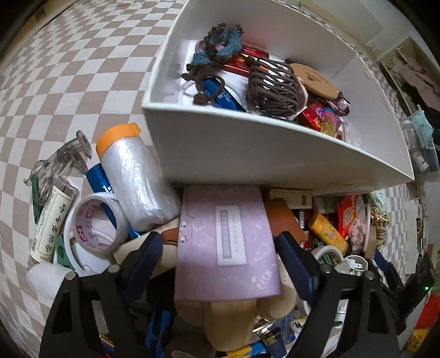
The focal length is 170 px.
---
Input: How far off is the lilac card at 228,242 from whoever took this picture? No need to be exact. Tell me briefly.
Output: 11 cm, roughly.
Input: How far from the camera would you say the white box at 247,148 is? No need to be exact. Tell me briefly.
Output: Its depth is about 7 cm.
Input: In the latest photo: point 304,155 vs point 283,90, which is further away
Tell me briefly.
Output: Point 283,90 lies farther out.
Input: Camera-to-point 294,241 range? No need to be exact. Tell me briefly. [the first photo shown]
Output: I'd say 9 cm.
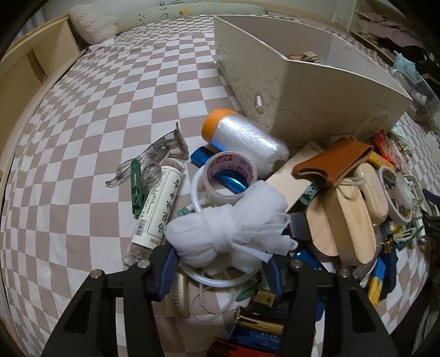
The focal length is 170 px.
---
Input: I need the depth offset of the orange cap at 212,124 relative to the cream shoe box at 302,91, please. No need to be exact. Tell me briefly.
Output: The orange cap at 212,124 is 5 cm farther back.
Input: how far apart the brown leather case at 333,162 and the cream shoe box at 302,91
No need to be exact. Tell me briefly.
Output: Around 7 cm.
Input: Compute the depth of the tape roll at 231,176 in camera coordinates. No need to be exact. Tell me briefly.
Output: The depth is 17 cm.
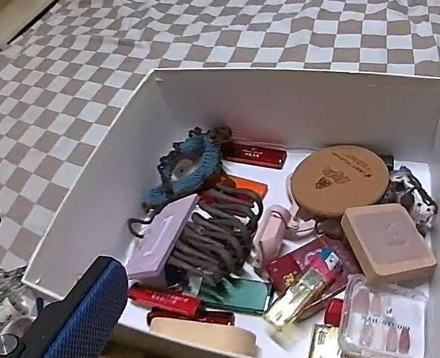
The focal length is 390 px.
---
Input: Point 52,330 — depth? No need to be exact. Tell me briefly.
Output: I'd estimate 9 cm.
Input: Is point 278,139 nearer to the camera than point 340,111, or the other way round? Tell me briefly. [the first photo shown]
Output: Pretty sure it's point 278,139.
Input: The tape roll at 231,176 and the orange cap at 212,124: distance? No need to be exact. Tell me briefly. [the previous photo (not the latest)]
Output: Best guess: 5 cm.
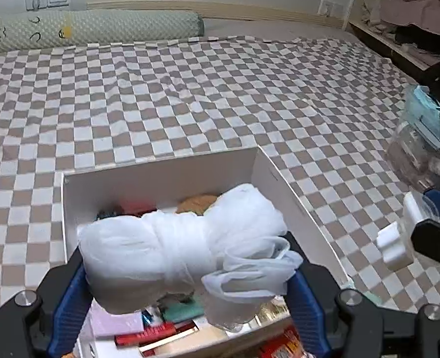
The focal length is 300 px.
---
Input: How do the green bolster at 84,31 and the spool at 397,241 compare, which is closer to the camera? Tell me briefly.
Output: The spool, I think.
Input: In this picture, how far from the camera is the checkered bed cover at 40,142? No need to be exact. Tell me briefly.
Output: Roughly 54 cm.
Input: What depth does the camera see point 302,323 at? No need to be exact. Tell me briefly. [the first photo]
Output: Looks like 14 cm.
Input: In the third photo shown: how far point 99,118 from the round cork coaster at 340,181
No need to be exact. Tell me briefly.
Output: Best guess: 37 cm.
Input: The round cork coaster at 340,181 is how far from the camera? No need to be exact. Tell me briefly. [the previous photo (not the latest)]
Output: It's 37 cm away.
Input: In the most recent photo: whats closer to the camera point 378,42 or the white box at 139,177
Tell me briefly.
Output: The white box at 139,177, by the look of it.
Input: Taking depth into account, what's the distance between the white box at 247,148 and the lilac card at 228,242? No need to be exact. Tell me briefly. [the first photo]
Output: roughly 6 cm
